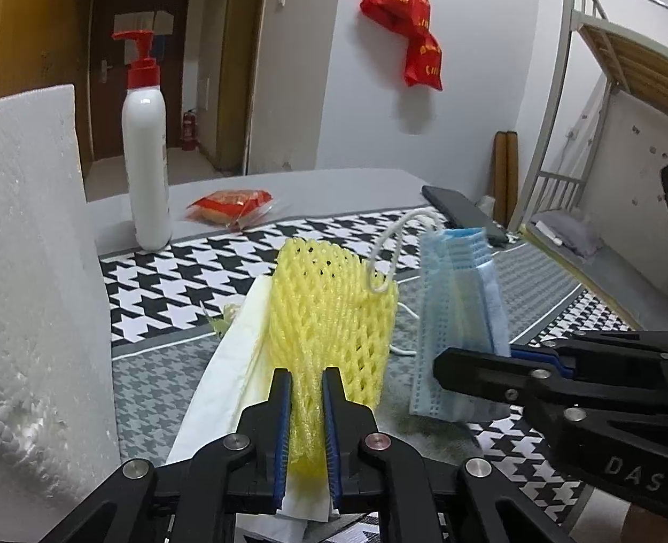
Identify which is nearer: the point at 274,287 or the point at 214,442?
the point at 214,442

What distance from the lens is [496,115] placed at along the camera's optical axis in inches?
70.73

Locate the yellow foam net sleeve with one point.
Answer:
[332,317]

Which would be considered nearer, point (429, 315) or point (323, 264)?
point (429, 315)

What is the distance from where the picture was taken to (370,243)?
339 millimetres

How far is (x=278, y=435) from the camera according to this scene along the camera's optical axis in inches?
3.18

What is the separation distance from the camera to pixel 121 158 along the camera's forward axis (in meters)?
2.856

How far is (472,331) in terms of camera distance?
128 millimetres

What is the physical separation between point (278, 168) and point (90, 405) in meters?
1.718

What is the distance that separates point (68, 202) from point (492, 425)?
270 mm

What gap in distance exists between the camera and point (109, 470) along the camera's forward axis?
9.4 centimetres

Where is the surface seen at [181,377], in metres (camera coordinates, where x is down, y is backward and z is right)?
(0.061, -0.171, -0.089)

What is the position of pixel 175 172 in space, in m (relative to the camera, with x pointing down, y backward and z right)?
(-0.899, -2.572, -1.374)

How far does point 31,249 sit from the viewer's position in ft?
0.231

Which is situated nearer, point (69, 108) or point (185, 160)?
point (69, 108)

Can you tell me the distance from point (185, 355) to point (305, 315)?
9.9 centimetres

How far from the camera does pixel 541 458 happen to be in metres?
0.155

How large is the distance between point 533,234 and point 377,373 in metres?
1.450
